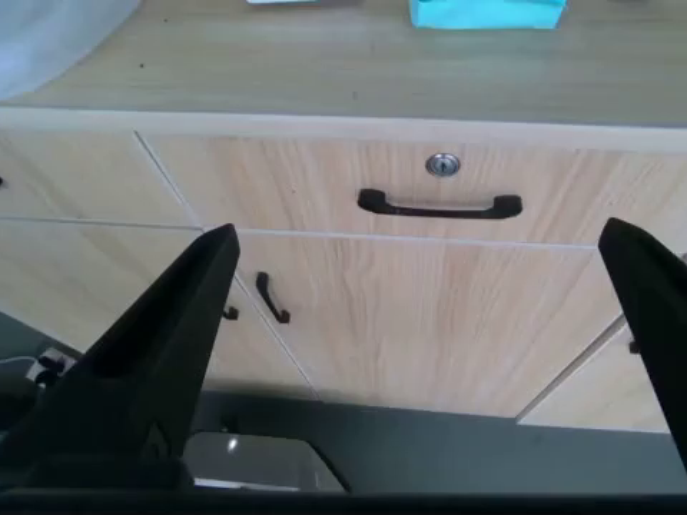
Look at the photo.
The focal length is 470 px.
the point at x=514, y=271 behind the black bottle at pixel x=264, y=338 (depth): not in view
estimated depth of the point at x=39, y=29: 33.5 centimetres
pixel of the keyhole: x=442, y=163
